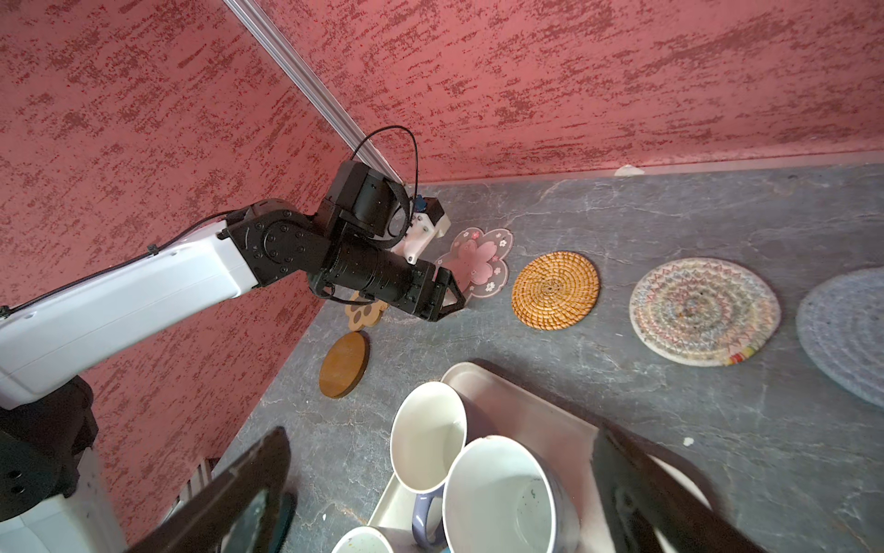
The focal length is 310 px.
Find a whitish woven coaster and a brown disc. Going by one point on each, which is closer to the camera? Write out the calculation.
Whitish woven coaster: pixel (704, 309), depth ~ 28.4 cm
Brown disc: pixel (345, 361), depth ~ 53.8 cm
Comparison: 28.4 < 53.8
Closer to the camera: whitish woven coaster
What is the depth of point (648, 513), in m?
0.071
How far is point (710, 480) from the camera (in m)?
0.231
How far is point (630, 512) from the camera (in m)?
0.080
